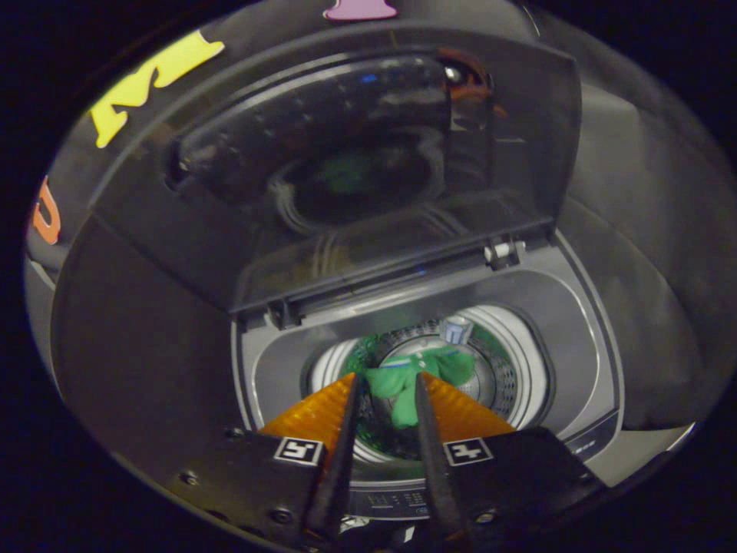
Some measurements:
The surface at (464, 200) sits seventeen centimetres from the camera.
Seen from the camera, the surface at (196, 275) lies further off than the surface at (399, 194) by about three centimetres.
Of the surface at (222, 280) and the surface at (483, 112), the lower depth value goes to the surface at (483, 112).
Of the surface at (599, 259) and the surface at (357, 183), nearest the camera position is the surface at (357, 183).
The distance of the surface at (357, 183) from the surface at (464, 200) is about eight centimetres.
